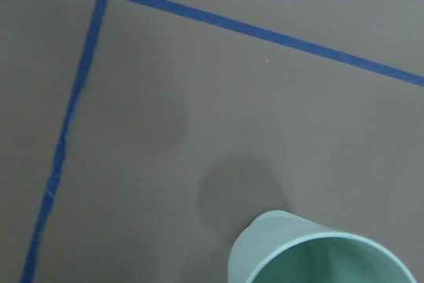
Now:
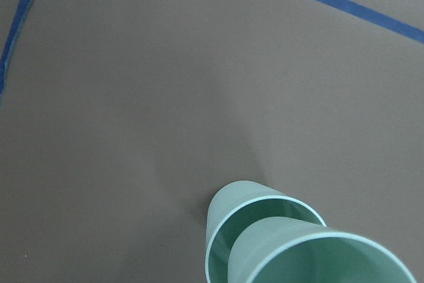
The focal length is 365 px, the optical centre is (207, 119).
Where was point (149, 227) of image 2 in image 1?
[198, 260]
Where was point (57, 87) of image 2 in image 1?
[112, 151]
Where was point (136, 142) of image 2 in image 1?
[182, 190]
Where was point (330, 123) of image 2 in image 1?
[338, 155]
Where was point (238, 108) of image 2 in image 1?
[264, 151]
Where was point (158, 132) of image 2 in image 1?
[200, 180]
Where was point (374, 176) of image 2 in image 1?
[374, 193]
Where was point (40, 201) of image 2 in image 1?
[105, 251]
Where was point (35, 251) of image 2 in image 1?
out of view
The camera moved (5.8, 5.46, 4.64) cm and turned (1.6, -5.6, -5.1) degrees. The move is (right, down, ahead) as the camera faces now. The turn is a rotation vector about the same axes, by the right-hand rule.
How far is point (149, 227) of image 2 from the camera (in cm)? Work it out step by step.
In image 1: (198, 260)
Lens distortion: small
With the camera's turn undone = (198, 260) rotated by (-1.6, 5.6, 5.1) degrees = (221, 272)
Parallax in x = 221 - 149 = 72 px
Pixels from centre = 221 - 207 = 14 px
Depth = (focal length * move right - pixels from centre * move ahead) / parallax = (365 * 5.8 - 14 * 4.64) / 72 = (2117 - 64.96) / 72 = 2052.04 / 72 = 28.5 cm
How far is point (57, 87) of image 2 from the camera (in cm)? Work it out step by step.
In image 1: (112, 151)
Lens distortion: small
With the camera's turn undone = (112, 151) rotated by (-1.6, 5.6, 5.1) degrees = (146, 154)
Parallax in x = 146 - 57 = 89 px
Pixels from centre = 146 - 207 = -61 px
Depth = (focal length * move right - pixels from centre * move ahead) / parallax = (365 * 5.8 - (-61) * 4.64) / 89 = (2117 - (-283.04)) / 89 = 2400.04 / 89 = 27.0 cm
